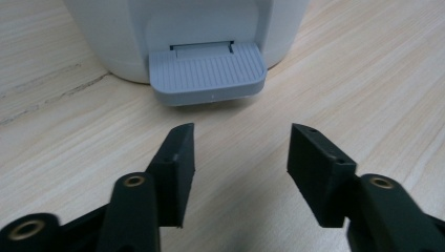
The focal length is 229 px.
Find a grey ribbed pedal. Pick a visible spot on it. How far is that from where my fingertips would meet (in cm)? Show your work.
Where the fingertips would meet: at (242, 141), depth ≈ 11.4 cm
Grey ribbed pedal: at (206, 74), depth ≈ 13.0 cm
Ahead = object depth - fingertip depth = 13.0 - 11.4 = 1.6 cm
Right of the fingertips ≈ -1.8 cm
Down from the fingertips ≈ -3.7 cm
Total distance = sqrt(ahead^2 + right^2 + down^2) = sqrt(1.6^2 + (-1.8)^2 + (-3.7)^2) = 4.4 cm
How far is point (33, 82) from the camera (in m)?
0.160
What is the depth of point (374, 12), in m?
0.233
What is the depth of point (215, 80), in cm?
12.7
